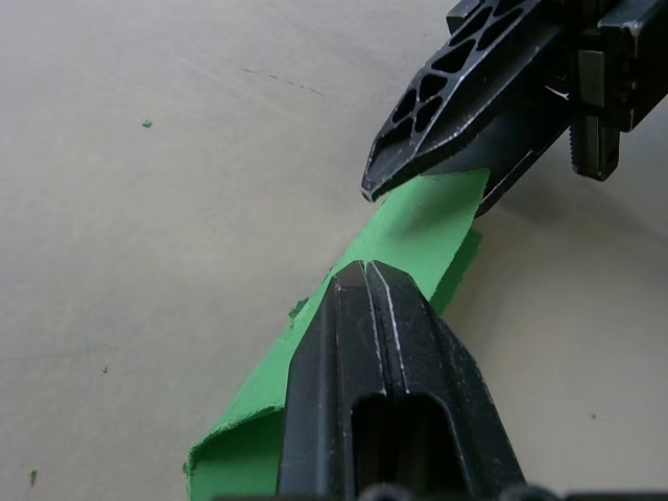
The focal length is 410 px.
1. Give the pixel coordinates of the paper.
(418, 224)
